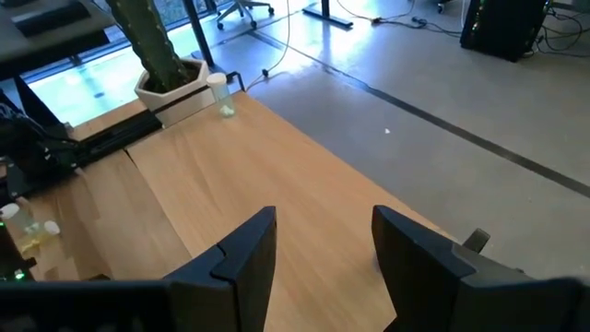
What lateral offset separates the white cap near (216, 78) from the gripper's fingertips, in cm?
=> Left: 12.7 centimetres.
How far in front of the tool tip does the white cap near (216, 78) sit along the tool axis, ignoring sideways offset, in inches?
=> 12.9 inches.
